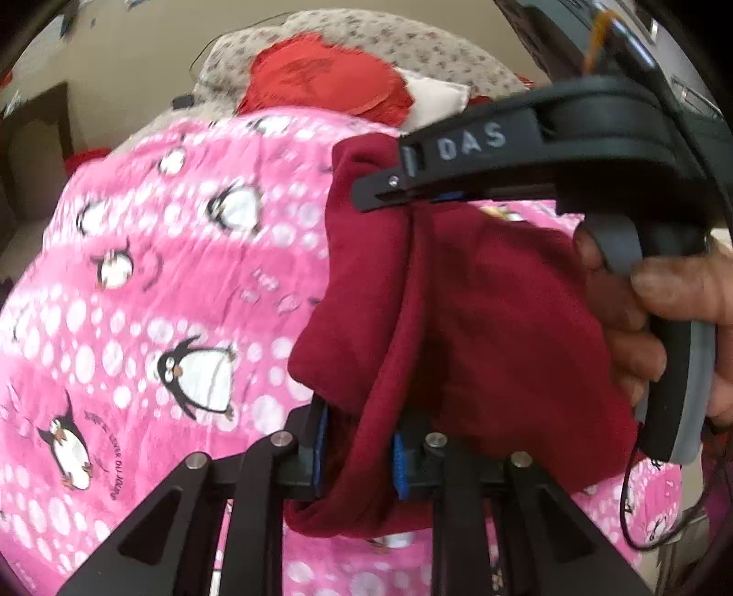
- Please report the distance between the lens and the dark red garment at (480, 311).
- 183 mm
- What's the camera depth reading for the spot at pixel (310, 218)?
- 216 mm
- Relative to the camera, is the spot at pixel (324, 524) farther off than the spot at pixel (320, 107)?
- no
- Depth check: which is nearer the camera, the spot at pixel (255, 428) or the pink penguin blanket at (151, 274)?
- the spot at pixel (255, 428)
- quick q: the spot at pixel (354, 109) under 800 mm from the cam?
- yes
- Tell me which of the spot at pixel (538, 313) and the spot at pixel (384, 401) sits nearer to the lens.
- the spot at pixel (384, 401)
